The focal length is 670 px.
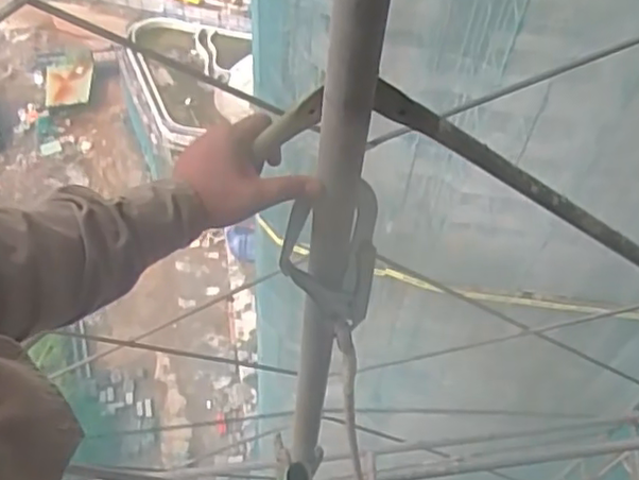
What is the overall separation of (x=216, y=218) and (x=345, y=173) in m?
0.130

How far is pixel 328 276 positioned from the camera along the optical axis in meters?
0.742

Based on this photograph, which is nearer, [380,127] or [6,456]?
[6,456]

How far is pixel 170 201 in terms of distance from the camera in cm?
61.3

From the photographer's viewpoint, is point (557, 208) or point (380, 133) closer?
point (557, 208)

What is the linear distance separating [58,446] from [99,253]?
0.906 ft

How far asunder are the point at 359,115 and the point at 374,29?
0.095m

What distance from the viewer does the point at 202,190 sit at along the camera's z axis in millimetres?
622

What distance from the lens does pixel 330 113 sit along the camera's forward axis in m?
0.566

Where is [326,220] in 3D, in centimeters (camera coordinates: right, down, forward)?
(0.7, -2.0, 69.4)

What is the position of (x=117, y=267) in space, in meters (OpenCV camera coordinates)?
(-0.175, 0.023, 0.580)

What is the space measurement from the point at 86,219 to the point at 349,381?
1.408 ft

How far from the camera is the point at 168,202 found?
0.613 meters

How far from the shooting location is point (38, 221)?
1.781 ft

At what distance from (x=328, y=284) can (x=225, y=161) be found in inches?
7.87

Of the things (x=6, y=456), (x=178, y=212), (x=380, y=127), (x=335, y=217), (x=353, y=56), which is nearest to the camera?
(x=6, y=456)

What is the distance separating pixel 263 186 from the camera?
62.3 centimetres

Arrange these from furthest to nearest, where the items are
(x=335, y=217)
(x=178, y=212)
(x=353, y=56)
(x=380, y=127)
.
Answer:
(x=380, y=127), (x=335, y=217), (x=178, y=212), (x=353, y=56)

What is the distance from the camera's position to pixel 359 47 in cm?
50.7

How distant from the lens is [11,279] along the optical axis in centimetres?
52.9

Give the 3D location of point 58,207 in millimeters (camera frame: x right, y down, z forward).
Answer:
(-219, -27, 564)

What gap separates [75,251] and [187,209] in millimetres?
108

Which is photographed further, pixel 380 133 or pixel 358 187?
pixel 380 133
